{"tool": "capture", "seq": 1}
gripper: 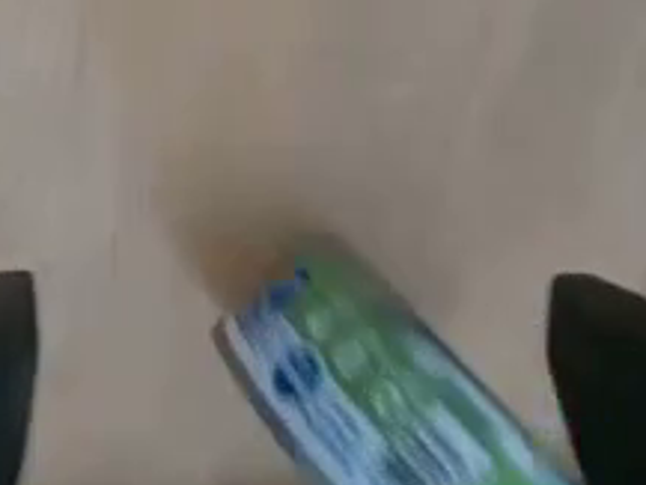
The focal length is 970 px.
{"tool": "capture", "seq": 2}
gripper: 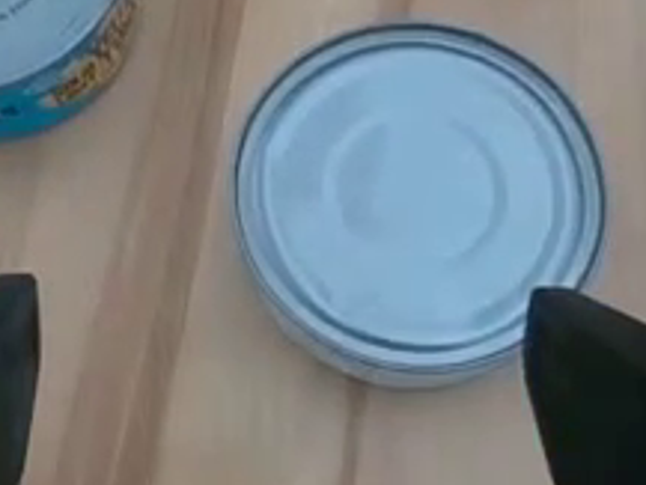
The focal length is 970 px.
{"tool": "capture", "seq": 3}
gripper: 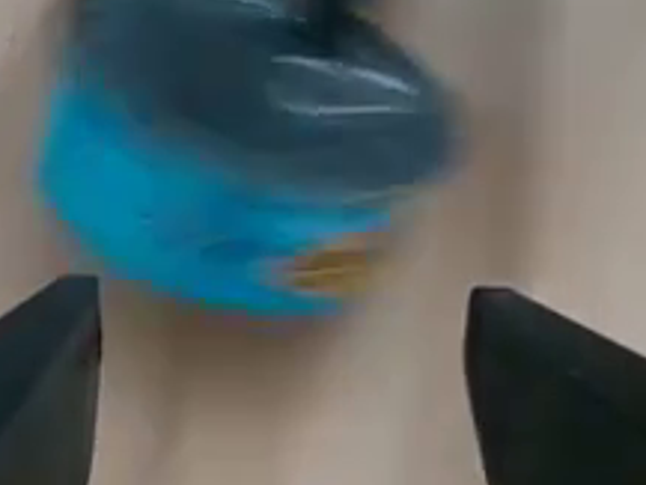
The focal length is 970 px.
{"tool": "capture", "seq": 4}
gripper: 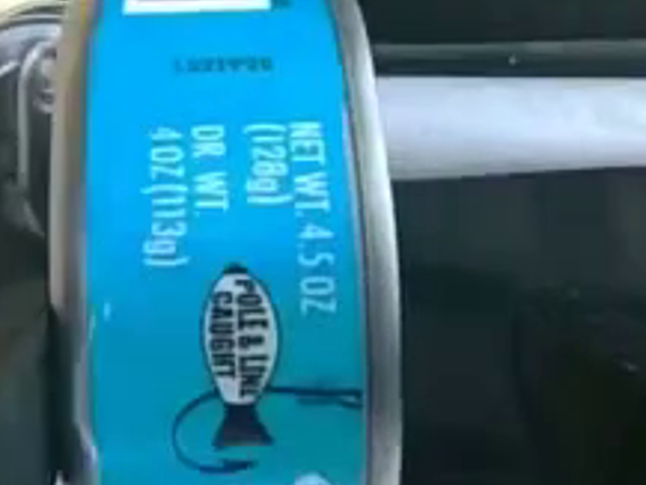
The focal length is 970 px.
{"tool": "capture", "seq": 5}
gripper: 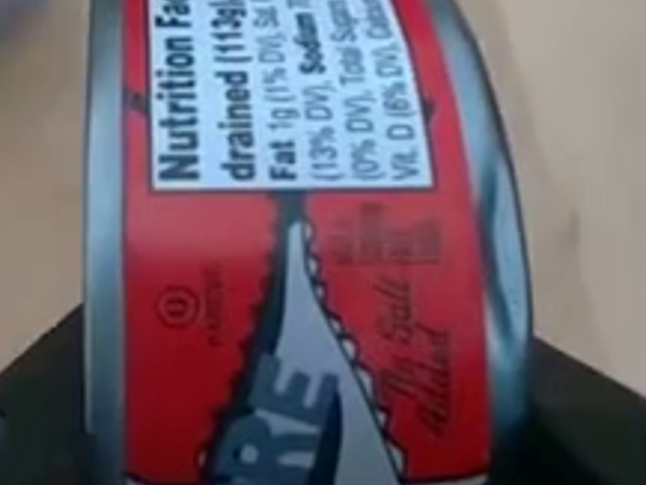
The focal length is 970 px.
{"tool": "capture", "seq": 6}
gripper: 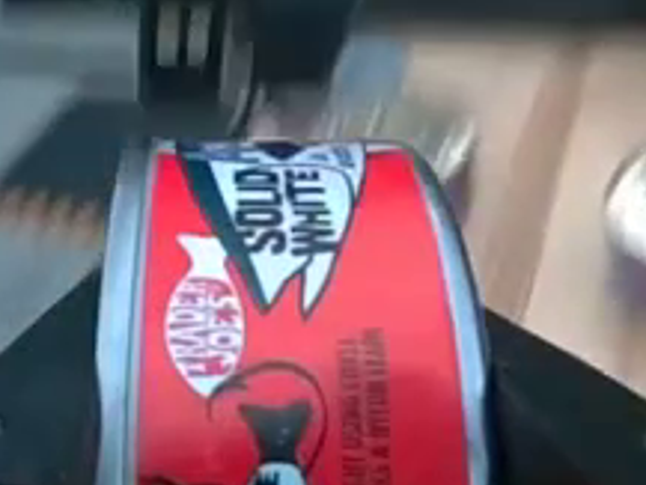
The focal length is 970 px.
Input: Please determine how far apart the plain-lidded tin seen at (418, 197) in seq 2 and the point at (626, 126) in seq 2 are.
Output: 0.075 m
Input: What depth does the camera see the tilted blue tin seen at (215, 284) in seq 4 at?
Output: 0.092 m
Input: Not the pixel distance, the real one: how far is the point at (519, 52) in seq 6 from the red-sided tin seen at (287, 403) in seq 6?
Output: 0.562 m
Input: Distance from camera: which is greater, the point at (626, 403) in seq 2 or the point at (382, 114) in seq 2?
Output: The point at (382, 114) in seq 2
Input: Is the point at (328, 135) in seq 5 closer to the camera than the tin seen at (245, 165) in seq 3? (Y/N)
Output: Y
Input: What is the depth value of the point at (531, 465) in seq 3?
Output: 0.094 m
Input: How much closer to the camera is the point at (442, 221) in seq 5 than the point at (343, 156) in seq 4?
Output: 0.020 m
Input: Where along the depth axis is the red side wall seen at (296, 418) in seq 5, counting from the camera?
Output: 0.072 m
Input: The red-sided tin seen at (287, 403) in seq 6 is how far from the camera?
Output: 0.083 m
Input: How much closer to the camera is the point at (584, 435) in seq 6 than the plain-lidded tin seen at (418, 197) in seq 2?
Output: 0.152 m
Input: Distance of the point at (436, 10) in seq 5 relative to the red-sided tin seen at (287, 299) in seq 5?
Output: 0.035 m
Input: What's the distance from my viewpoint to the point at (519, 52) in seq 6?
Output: 0.614 m
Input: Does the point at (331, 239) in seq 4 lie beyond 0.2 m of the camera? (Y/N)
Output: N
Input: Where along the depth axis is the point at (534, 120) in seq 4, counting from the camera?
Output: 0.987 m
